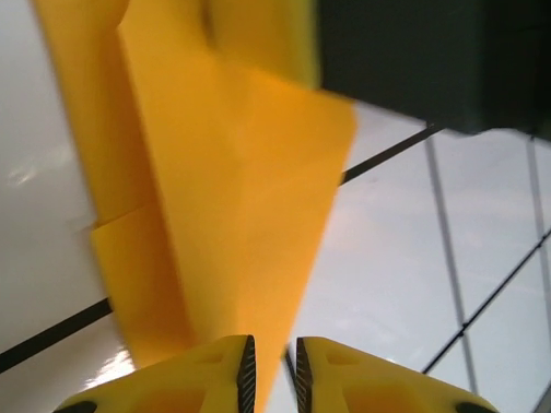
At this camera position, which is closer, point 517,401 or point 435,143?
point 435,143

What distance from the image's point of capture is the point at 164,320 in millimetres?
115

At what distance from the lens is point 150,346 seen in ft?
0.37

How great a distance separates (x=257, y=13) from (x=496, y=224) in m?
0.19

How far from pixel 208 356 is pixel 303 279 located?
0.224ft

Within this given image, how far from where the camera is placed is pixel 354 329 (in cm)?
16.3

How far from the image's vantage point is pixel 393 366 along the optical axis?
0.08m

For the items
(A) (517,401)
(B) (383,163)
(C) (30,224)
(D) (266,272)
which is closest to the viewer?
(C) (30,224)

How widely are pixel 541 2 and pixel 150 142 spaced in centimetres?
9.1

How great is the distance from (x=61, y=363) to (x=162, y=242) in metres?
0.04

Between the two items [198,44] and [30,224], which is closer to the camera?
[30,224]

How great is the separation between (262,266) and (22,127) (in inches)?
2.95

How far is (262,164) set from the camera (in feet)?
0.43

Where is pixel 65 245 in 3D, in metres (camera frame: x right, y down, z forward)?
(-0.048, 0.009, 0.099)

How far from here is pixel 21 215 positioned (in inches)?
3.65

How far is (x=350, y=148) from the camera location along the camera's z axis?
0.16m

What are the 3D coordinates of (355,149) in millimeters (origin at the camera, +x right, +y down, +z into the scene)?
(29, -21, 158)

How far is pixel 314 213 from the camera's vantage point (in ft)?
0.48

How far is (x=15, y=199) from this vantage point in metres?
0.09

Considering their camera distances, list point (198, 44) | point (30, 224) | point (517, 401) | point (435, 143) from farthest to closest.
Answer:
point (517, 401) > point (435, 143) > point (198, 44) > point (30, 224)

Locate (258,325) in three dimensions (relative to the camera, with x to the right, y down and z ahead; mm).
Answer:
(-5, 37, 134)

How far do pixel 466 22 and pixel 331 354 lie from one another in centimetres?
6.7

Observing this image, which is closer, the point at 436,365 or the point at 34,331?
the point at 34,331
